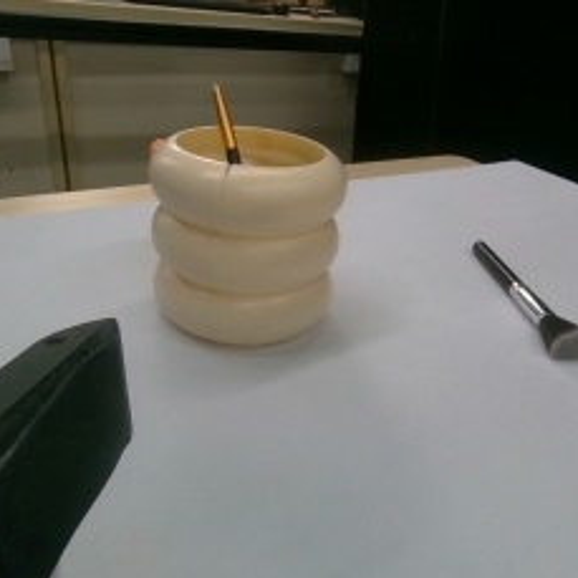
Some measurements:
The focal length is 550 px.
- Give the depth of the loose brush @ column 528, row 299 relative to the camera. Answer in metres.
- The loose brush @ column 528, row 299 sits about 0.37 meters away.
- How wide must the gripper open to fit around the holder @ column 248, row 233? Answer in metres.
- Maybe 0.10 meters.
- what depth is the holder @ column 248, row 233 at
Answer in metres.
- About 0.26 meters.
